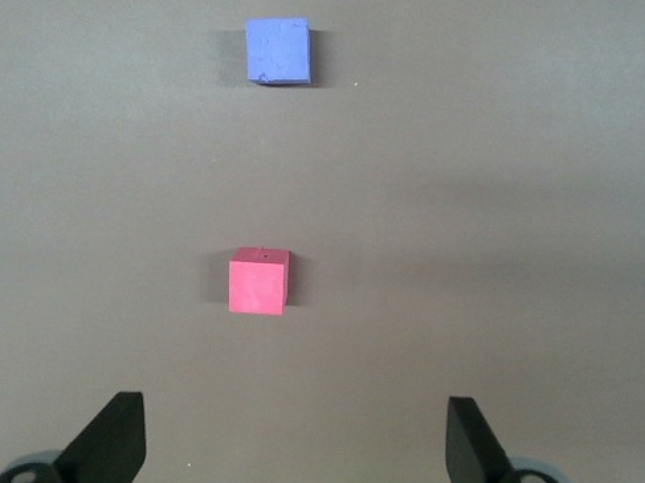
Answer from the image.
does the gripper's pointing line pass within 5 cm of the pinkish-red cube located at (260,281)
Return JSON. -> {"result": false}
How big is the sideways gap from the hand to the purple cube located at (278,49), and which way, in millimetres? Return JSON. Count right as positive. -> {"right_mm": -40}
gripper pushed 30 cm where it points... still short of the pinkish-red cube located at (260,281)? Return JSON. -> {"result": true}
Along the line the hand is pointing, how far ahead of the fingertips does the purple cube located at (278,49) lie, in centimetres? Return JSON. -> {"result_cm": 36.9}
